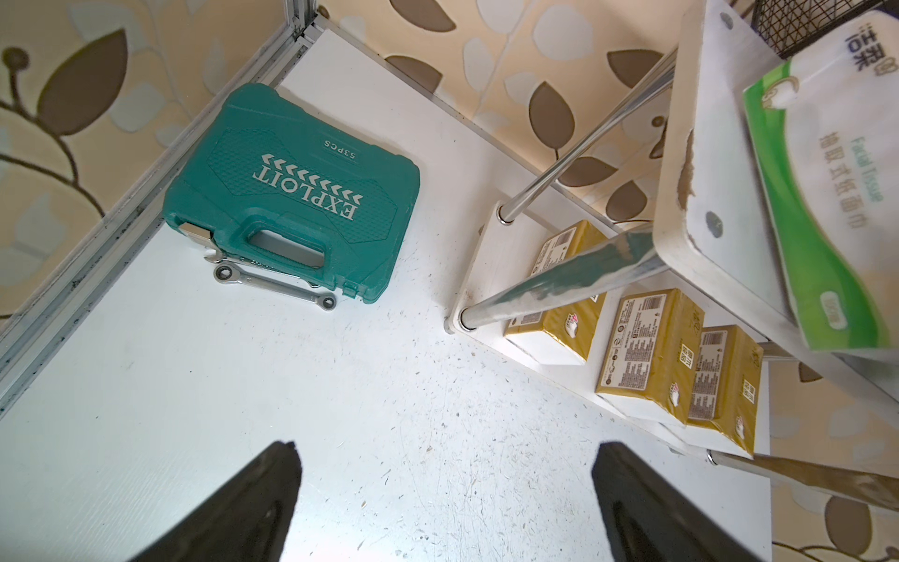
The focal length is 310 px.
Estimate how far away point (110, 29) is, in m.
0.287
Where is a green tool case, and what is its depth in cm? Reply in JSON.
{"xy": [276, 172], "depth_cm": 36.6}
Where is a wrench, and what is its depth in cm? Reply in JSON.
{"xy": [229, 274], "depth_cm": 36.9}
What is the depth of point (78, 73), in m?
0.280
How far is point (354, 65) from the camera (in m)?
0.502
